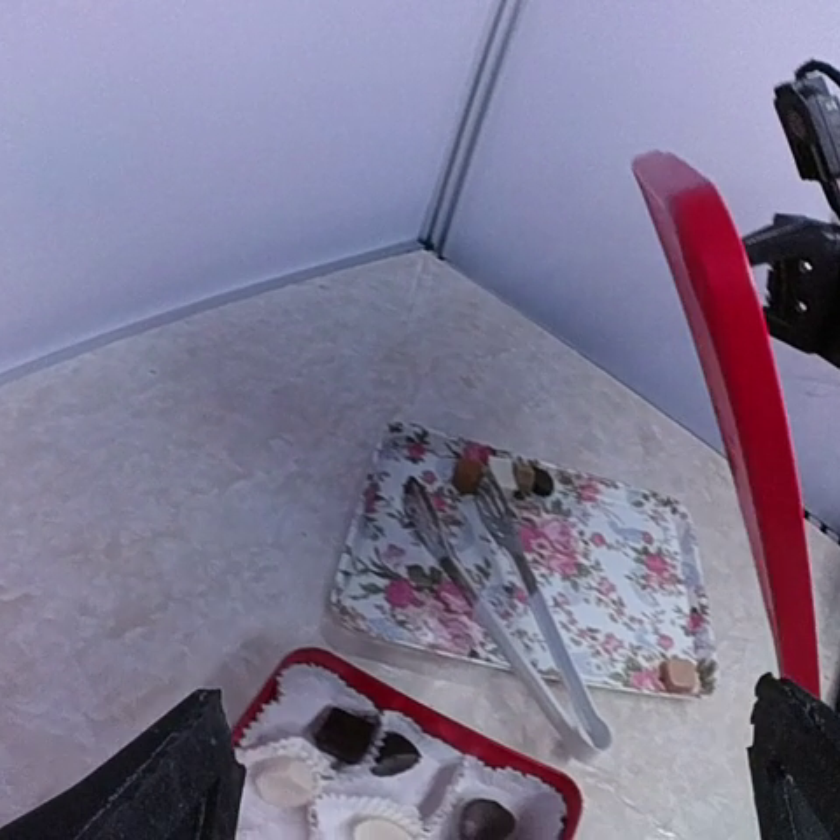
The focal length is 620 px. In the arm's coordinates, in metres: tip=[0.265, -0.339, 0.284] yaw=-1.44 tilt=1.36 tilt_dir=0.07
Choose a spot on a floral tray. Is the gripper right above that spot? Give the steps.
Floral tray: pixel (609, 543)
Going straight down, the gripper lands: below the image
Gap right in the image ≈ 0.194 m
Gap up in the image ≈ 0.298 m
Image right, in the arm's axes = (cos(yaw), sin(yaw)) = (cos(-1.44), sin(-1.44)) = (0.130, -0.991)
Image up, in the arm's axes = (-sin(yaw), cos(yaw)) = (0.991, 0.130)
Move = gap right · image right + gap up · image up = 0.194 · (0.130, -0.991) + 0.298 · (0.991, 0.130) = (0.321, -0.154) m
Goal = tip + move = (0.265, -0.339) + (0.321, -0.154) = (0.586, -0.493) m
Length of the move = √(0.321² + (-0.154)²) = 0.356 m
Lined up (within 0.02 m)? 0.356 ≥ 0.02, so no
